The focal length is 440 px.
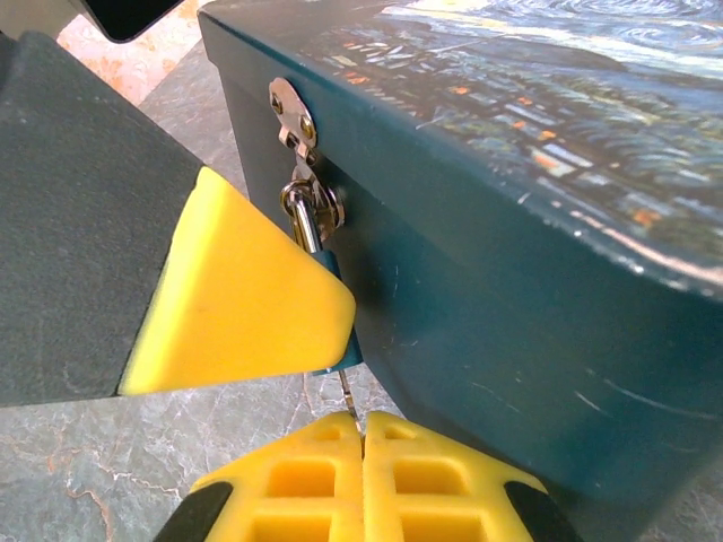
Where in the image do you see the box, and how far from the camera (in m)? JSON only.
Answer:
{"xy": [531, 226], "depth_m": 0.056}

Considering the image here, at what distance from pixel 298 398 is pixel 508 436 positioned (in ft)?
0.448

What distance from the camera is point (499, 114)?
2.54 inches

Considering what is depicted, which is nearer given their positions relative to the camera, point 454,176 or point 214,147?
point 454,176

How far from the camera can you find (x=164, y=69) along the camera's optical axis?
0.578 metres

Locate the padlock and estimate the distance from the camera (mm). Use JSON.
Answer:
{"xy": [339, 328], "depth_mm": 84}

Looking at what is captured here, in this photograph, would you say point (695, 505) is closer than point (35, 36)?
No

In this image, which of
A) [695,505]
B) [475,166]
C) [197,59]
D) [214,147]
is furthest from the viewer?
[197,59]

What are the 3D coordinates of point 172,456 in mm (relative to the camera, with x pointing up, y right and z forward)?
(-96, -98, 222)

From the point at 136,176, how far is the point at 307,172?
4.4 cm

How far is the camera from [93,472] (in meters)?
0.243

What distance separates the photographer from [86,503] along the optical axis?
0.768 ft

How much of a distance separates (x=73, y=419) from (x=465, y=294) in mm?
298

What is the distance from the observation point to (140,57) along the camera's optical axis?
1.829 feet

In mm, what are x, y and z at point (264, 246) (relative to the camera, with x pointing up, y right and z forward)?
(3, -17, 72)

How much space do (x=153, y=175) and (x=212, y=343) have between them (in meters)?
0.027

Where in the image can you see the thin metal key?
(349,398)

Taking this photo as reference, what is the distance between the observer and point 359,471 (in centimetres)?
6.7

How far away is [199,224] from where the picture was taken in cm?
6.6

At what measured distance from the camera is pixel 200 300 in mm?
66
